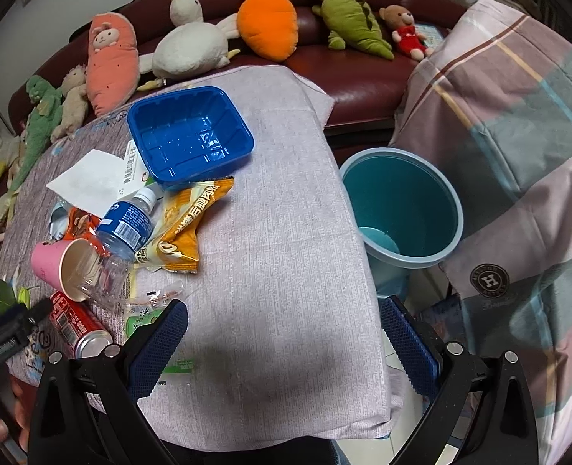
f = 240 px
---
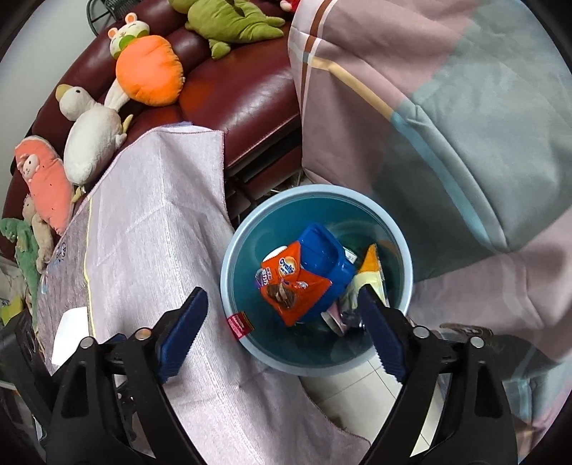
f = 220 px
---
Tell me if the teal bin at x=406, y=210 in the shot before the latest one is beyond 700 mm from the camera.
nope
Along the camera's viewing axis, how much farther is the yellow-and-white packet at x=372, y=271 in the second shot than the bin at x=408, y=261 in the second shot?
by 62 mm
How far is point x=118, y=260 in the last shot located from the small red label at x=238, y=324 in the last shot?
212 mm
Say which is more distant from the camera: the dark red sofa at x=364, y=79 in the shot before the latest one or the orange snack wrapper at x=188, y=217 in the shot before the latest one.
The farther one is the dark red sofa.
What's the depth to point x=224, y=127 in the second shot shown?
Its depth is about 431 mm.
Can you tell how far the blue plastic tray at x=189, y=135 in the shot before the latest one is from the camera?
Close to 292 mm.
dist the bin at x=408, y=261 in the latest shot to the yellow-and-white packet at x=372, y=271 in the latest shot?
About 68 mm, straight-line.
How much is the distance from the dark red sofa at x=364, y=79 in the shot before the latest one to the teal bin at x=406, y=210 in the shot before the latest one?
Around 425 mm, point to point.
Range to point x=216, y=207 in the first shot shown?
Approximately 276 mm.
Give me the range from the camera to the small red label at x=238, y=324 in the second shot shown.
The camera is 246 mm from the small red label at x=238, y=324 in the second shot shown.
